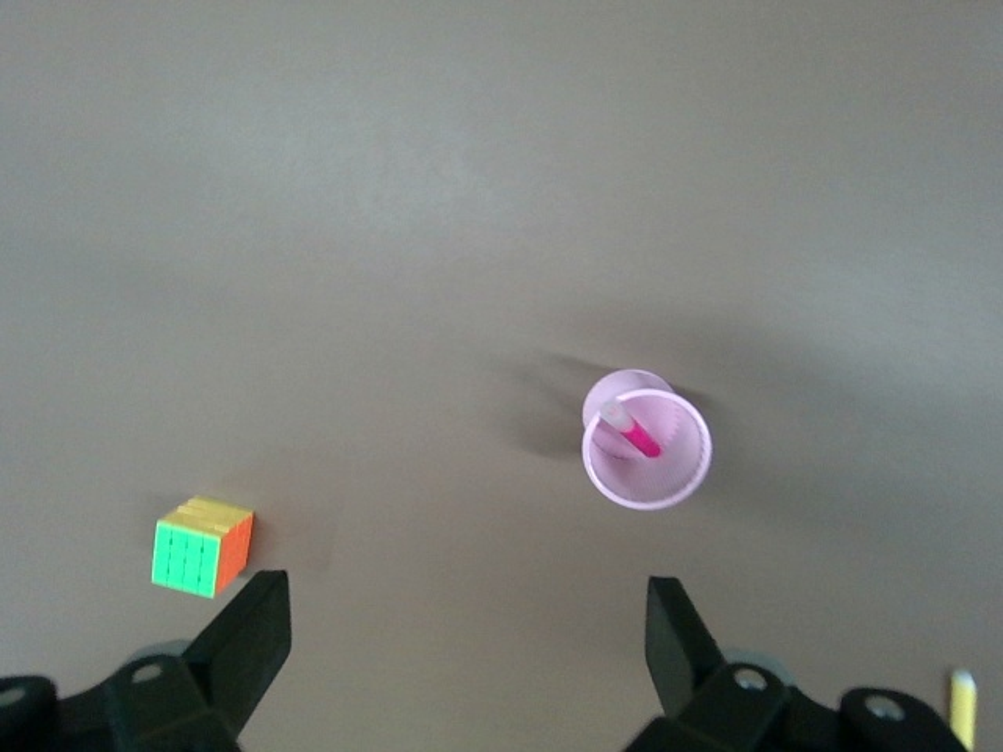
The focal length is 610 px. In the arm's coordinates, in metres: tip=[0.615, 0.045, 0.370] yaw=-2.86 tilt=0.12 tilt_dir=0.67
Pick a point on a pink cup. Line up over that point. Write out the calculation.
Pink cup: at (638, 481)
Spot straight below the gripper: (540, 397)
Gap right in the image ≈ 0.079 m
Gap up in the image ≈ -0.060 m
Image right, in the arm's axes = (cos(yaw), sin(yaw)) = (cos(-2.86), sin(-2.86)) = (-0.961, -0.278)
Image up, in the arm's axes = (-sin(yaw), cos(yaw)) = (0.278, -0.961)
Move = gap right × image right + gap up × image up = 0.079 × (-0.961, -0.278) + (-0.060) × (0.278, -0.961) = (-0.093, 0.036) m
Target = tip + move = (0.615, 0.045) + (-0.093, 0.036) = (0.522, 0.081) m
Distance to move = √((-0.093)² + 0.036²) = 0.100 m
Lined up already (within 0.02 m)? 0.100 ≥ 0.02, so no
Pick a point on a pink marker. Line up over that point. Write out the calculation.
Pink marker: at (615, 414)
Spot straight below the gripper: (540, 397)
Gap right in the image ≈ 0.057 m
Gap up in the image ≈ 0.005 m, ignoring height (the point only appears below the landing spot because of the viewpoint)
Image right, in the arm's axes = (cos(yaw), sin(yaw)) = (cos(-2.86), sin(-2.86)) = (-0.961, -0.278)
Image up, in the arm's axes = (-sin(yaw), cos(yaw)) = (0.278, -0.961)
Move = gap right × image right + gap up × image up = 0.057 × (-0.961, -0.278) + 0.005 × (0.278, -0.961) = (-0.053, -0.021) m
Target = tip + move = (0.615, 0.045) + (-0.053, -0.021) = (0.562, 0.024) m
Distance to move = √((-0.053)² + (-0.021)²) = 0.057 m
Lined up already (within 0.02 m)? 0.057 ≥ 0.02, so no
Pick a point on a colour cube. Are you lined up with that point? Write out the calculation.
Colour cube: at (204, 539)
Spot straight below the gripper: (540, 397)
Gap right in the image ≈ -0.289 m
Gap up in the image ≈ -0.116 m
Image right, in the arm's axes = (cos(yaw), sin(yaw)) = (cos(-2.86), sin(-2.86)) = (-0.961, -0.278)
Image up, in the arm's axes = (-sin(yaw), cos(yaw)) = (0.278, -0.961)
Move = gap right × image right + gap up × image up = -0.289 × (-0.961, -0.278) + (-0.116) × (0.278, -0.961) = (0.245, 0.192) m
Target = tip + move = (0.615, 0.045) + (0.245, 0.192) = (0.860, 0.237) m
Distance to move = √(0.245² + 0.192²) = 0.311 m
Lined up (within 0.02 m)? 0.311 ≥ 0.02, so no
